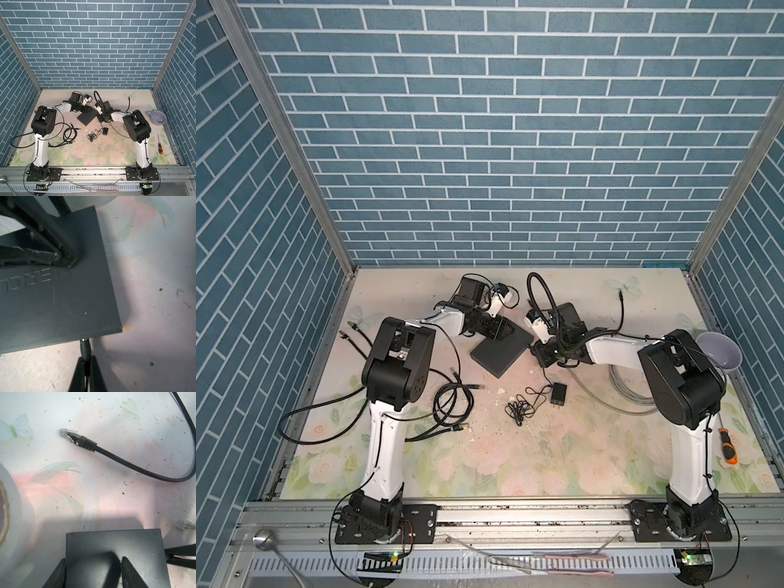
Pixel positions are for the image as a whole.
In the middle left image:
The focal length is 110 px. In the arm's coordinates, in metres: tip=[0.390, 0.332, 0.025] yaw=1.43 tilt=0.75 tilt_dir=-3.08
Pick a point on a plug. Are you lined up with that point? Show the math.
Plug: at (84, 348)
Spot straight below the gripper: (86, 359)
Offset right in the picture: about 0.002 m
Offset up in the picture: about 0.011 m
Picture right, in the arm's axes = (cos(yaw), sin(yaw)) = (cos(1.43), sin(1.43)) = (0.140, 0.990)
Picture up, in the arm's axes = (-sin(yaw), cos(yaw)) = (-0.990, 0.140)
Move = offset right * picture right + offset up * picture up = 0.002 * (0.140, 0.990) + 0.011 * (-0.990, 0.140) = (-0.011, 0.004) m
New position = tip + move = (0.390, 0.332) + (-0.011, 0.004) = (0.379, 0.336) m
Length of the move = sqrt((-0.011)^2 + 0.004^2) = 0.012 m
Lined up (within 0.02 m)? 0.012 < 0.02, so yes
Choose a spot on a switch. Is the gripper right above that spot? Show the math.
Switch: at (28, 306)
Spot straight below the gripper: (86, 359)
Offset right in the picture: about -0.044 m
Offset up in the picture: about 0.042 m
Picture right, in the arm's axes = (cos(yaw), sin(yaw)) = (cos(1.43), sin(1.43)) = (0.140, 0.990)
Picture up, in the arm's axes = (-sin(yaw), cos(yaw)) = (-0.990, 0.140)
Move = offset right * picture right + offset up * picture up = -0.044 * (0.140, 0.990) + 0.042 * (-0.990, 0.140) = (-0.048, -0.038) m
New position = tip + move = (0.390, 0.332) + (-0.048, -0.038) = (0.342, 0.294) m
Length of the move = sqrt((-0.048)^2 + (-0.038)^2) = 0.061 m
Lined up (within 0.02 m)? 0.061 >= 0.02, so no
